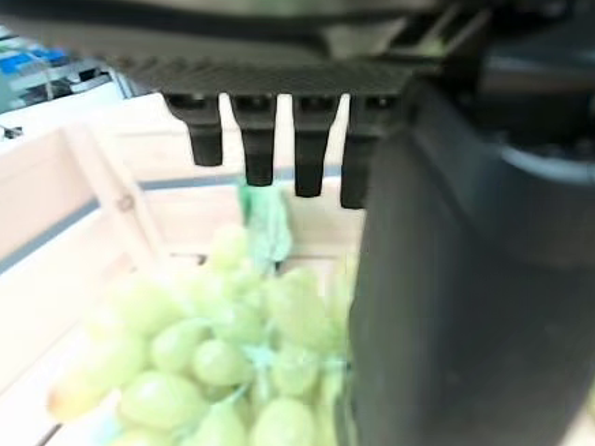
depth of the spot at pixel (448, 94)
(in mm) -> 54
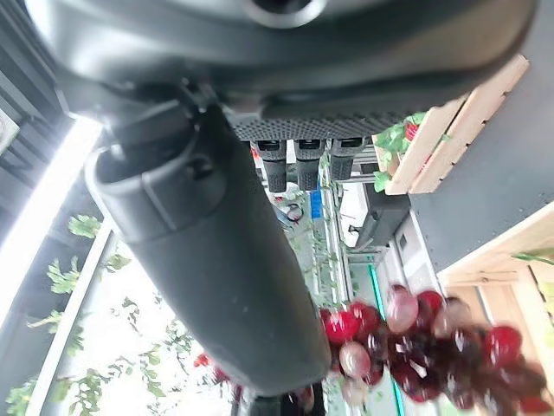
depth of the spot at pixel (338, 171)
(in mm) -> 165
